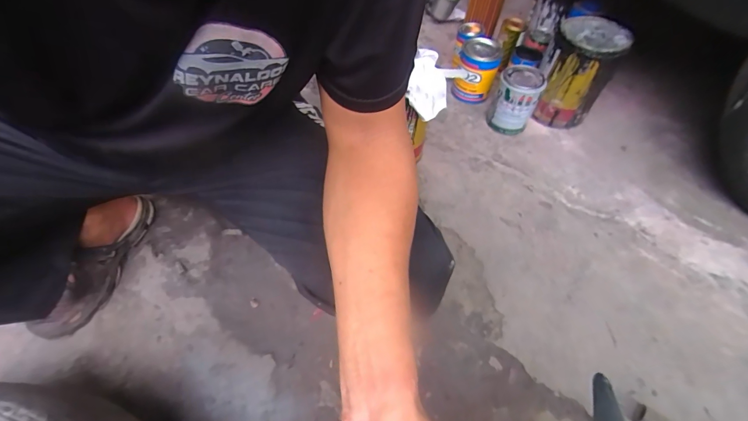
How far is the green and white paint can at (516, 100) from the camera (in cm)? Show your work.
Edge pixels: (528, 66), (504, 134)
True size ≈ 18.0 cm
Size in pixels = sqrt((528 - 504)^2 + (134 - 66)^2) = 72 px
Focal length ≈ 350 px
Distance = focal length * true size / size in pixels = 350 * 18.0 / 72 = 87.5 cm
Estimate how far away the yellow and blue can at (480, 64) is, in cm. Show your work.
Edge pixels: (487, 37), (463, 102)
True size ≈ 18.6 cm
Size in pixels = sqrt((487 - 463)^2 + (102 - 37)^2) = 69 px
Distance = focal length * true size / size in pixels = 350 * 18.6 / 69 = 94.3 cm
